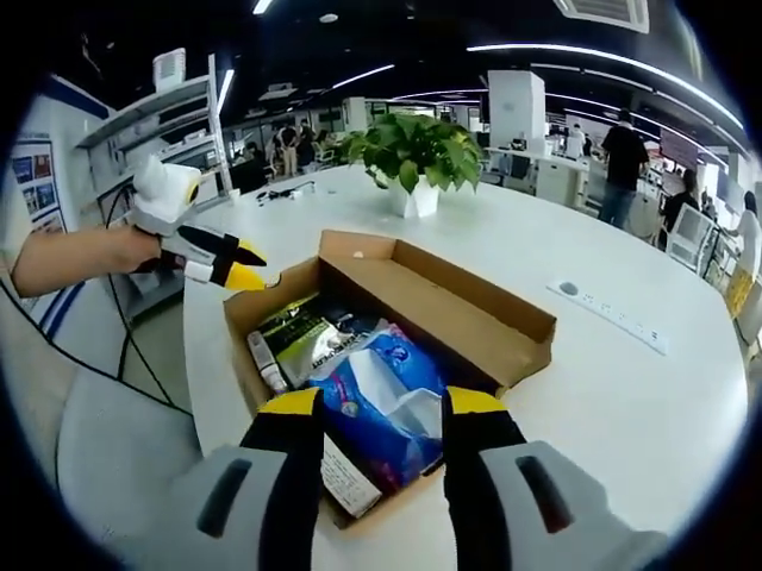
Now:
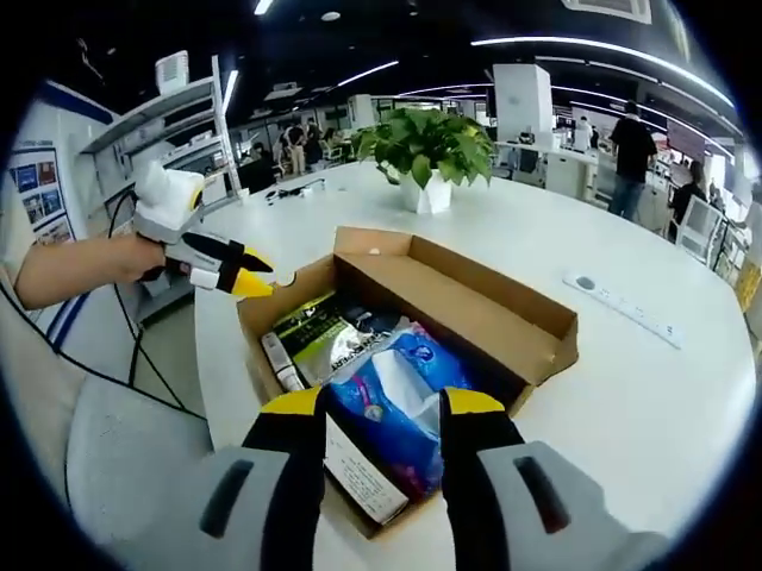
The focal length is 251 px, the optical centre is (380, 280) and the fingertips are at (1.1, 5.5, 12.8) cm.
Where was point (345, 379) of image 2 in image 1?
[324, 377]
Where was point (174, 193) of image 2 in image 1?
[171, 186]
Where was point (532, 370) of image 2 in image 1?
[506, 372]
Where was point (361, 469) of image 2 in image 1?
[336, 462]
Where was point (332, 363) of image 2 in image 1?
[313, 361]
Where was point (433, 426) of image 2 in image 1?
[410, 424]
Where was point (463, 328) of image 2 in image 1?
[440, 331]
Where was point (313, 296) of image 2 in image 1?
[297, 297]
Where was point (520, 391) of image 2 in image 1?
[494, 393]
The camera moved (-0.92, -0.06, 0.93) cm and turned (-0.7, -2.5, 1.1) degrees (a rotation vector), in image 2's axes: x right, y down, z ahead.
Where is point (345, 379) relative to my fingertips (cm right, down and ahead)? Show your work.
Match in image 1: (324, 377)
Lens distortion: small
With the camera's turn undone = (324, 377) rotated by (0.7, 2.5, -1.1) degrees = (337, 374)
Shift in x = 337 - 345 = -8 px, too small to triangulate
Depth by eye ~ 19.9 cm
Right of the camera ~ -3.0 cm
Down from the camera ~ 8.3 cm
Offset = (right, down, depth) - fingertips = (-3.0, 8.3, 19.9) - (1.1, 5.5, 12.8) = (-4.1, 2.8, 7.1) cm
Between the fingers? no
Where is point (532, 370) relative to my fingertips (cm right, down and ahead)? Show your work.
Match in image 1: (506, 372)
Lens distortion: too large to triangulate
Depth by eye ~ 16.6 cm
Right of the camera ~ 12.2 cm
Down from the camera ~ 7.2 cm
Offset = (right, down, depth) - fingertips = (12.2, 7.2, 16.6) - (1.1, 5.5, 12.8) = (11.1, 1.7, 3.8) cm
Between the fingers? no
